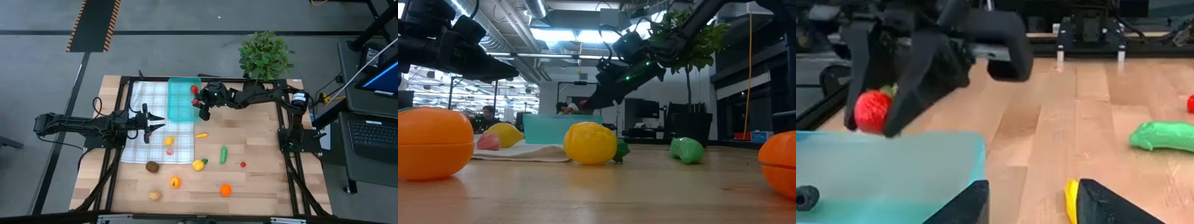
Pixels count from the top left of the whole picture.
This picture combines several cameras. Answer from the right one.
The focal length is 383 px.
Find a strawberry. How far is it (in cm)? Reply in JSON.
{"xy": [870, 111], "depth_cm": 26.4}
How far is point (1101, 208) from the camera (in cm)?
8.3
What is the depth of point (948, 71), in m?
0.286
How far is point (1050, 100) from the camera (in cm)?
54.8
